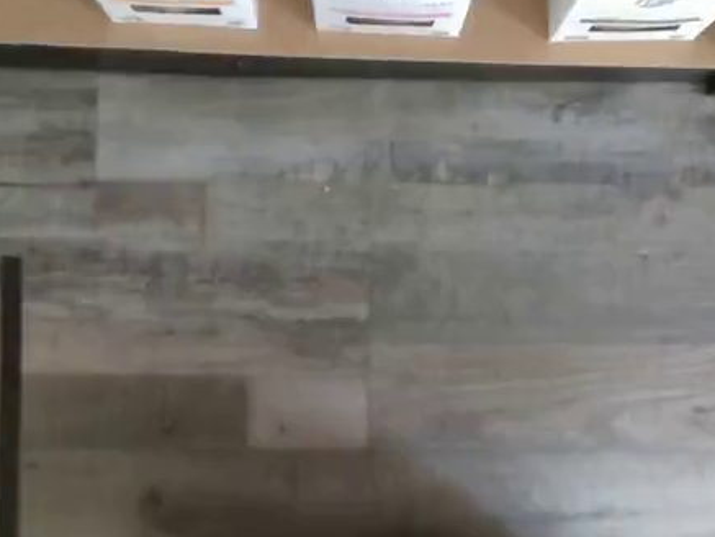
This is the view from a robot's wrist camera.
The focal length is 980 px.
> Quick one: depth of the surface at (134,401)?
~87.3 centimetres
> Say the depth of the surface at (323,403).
~87.2 centimetres
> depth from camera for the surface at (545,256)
~88.5 centimetres
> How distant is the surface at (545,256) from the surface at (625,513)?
~23.7 centimetres
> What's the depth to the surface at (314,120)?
~89.5 centimetres
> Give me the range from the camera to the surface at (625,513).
~86.7 centimetres
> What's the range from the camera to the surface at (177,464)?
~86.9 centimetres
